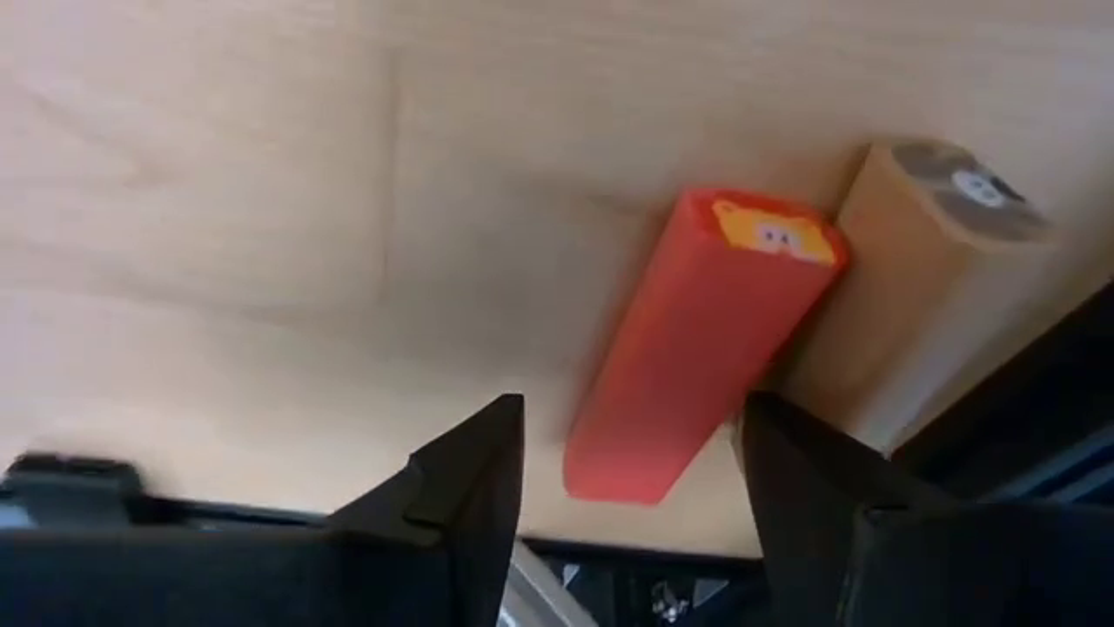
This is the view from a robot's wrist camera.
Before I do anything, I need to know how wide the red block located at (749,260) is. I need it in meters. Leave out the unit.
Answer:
0.026
